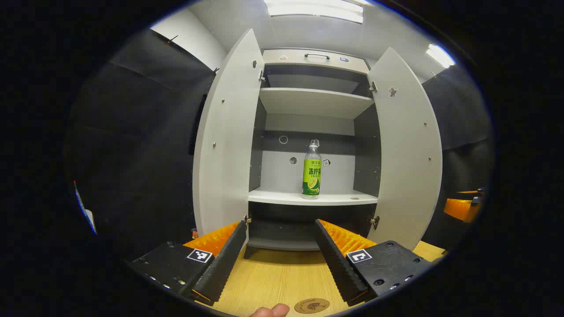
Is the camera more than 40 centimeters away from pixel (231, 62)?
No
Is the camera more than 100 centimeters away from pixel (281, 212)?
No
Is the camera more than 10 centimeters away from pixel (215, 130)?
Yes
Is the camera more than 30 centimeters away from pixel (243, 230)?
No
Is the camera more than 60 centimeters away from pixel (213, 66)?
Yes
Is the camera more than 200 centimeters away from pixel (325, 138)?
No
